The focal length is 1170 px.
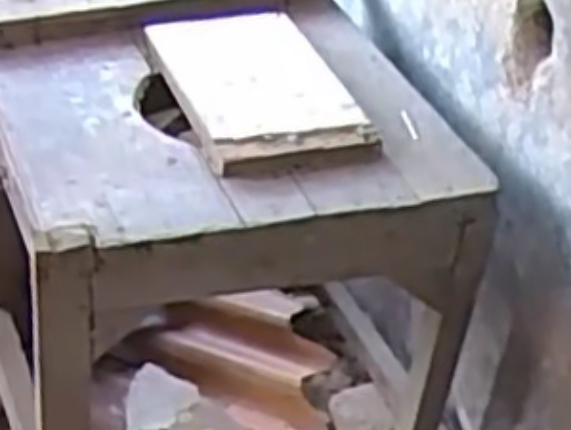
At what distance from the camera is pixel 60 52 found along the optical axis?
3.927 ft

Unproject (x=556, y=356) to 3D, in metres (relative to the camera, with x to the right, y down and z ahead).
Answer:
(0.258, 0.135, 1.133)

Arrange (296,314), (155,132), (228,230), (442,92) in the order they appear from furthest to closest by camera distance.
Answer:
(296,314), (442,92), (155,132), (228,230)

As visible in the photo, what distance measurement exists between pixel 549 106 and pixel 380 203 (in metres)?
0.178

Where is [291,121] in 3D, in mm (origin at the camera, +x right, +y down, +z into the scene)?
(5, -86, 1078)

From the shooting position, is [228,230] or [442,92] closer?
[228,230]

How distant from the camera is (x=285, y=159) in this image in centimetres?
105.0

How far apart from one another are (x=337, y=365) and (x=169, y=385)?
216mm

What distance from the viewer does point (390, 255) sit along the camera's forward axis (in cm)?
103.2

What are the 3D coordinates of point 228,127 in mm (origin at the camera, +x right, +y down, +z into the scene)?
(-52, -79, 1060)

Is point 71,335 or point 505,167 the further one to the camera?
point 505,167

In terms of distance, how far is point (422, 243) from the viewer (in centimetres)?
102.2

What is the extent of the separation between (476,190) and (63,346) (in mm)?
388

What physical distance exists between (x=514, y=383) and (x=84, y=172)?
501mm

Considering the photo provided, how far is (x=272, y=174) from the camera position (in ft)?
3.410

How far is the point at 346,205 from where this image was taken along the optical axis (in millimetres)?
1014

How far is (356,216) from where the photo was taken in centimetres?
100.3

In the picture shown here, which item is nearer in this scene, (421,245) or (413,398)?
(421,245)

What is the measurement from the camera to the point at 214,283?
1025 mm

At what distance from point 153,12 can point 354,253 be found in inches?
14.33

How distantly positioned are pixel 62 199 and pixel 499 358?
0.514 m

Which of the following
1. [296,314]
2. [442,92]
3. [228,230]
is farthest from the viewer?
[296,314]

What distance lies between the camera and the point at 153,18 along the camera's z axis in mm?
1213
